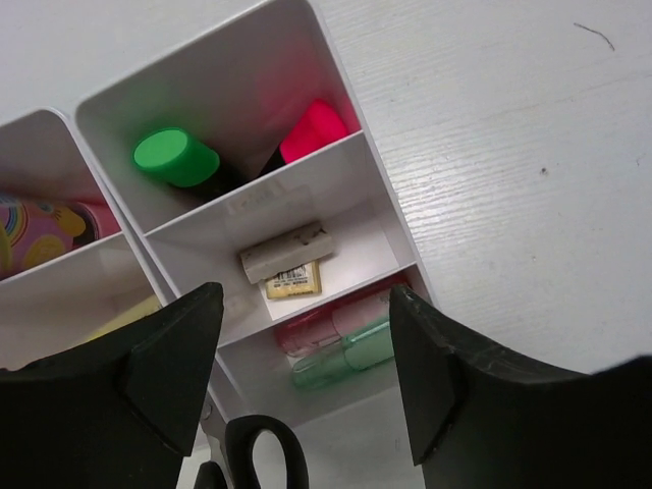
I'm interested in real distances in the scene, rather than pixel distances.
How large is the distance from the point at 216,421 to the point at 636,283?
0.241m

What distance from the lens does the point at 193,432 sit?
4.63 inches

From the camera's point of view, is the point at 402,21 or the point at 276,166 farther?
the point at 402,21

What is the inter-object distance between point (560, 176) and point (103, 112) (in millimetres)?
243

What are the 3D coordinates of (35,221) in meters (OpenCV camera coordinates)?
(-0.125, -0.012, 0.174)

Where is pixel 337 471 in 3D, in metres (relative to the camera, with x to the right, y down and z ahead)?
(0.012, 0.137, 0.245)

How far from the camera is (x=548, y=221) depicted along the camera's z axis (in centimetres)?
23.7

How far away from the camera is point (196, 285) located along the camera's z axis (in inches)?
6.97

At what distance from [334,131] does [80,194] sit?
133 millimetres

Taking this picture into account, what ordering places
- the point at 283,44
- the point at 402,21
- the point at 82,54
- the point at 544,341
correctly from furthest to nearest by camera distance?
the point at 82,54 > the point at 402,21 > the point at 544,341 > the point at 283,44

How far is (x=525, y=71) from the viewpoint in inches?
9.72

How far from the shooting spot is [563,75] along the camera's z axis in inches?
9.56

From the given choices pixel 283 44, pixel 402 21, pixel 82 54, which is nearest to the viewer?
pixel 283 44

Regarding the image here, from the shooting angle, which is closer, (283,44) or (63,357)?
(63,357)

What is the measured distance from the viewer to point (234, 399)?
7.44 inches

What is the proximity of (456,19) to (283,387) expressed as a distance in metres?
0.254

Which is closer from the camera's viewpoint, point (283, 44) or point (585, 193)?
point (283, 44)

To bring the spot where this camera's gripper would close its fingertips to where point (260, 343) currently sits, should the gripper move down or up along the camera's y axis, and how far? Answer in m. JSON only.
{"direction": "down", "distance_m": 0.035}

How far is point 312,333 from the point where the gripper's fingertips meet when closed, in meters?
0.101

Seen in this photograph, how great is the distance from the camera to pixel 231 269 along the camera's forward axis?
8.85 inches

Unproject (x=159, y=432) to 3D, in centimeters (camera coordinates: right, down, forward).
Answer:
(-3.7, 4.3, 9.3)

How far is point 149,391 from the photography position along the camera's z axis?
0.087 meters

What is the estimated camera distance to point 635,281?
227 millimetres

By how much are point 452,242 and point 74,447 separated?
22.2 cm

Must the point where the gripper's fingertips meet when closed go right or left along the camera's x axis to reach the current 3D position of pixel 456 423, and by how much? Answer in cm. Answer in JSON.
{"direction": "right", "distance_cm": 3.2}

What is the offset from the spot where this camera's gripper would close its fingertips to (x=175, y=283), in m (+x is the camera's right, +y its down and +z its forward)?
(-0.052, -0.002, 0.012)

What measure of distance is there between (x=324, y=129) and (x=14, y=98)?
276mm
